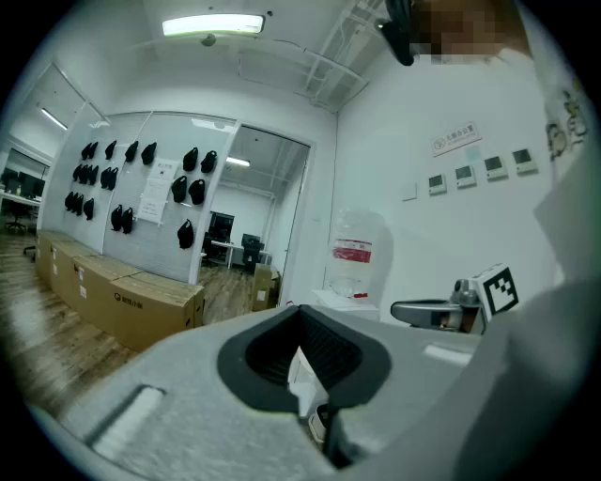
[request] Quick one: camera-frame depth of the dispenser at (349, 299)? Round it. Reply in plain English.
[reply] Seen from the camera, the dispenser at (349, 299) lies at a depth of 0.7 m.
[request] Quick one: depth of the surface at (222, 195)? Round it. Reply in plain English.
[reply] Seen from the camera, the surface at (222, 195) lies at a depth of 4.5 m.
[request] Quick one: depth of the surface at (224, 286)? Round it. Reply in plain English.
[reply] Seen from the camera, the surface at (224, 286) lies at a depth of 2.8 m.
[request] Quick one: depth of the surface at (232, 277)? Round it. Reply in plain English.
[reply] Seen from the camera, the surface at (232, 277) lies at a depth of 3.5 m.
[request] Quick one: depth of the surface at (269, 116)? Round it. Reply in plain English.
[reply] Seen from the camera, the surface at (269, 116) lies at a depth of 1.4 m.
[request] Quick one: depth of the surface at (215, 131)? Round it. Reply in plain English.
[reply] Seen from the camera, the surface at (215, 131) lies at a depth of 1.2 m.
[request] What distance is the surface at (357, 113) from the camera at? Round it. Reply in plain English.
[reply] Measured from the camera, the surface at (357, 113) is 1.2 m away.
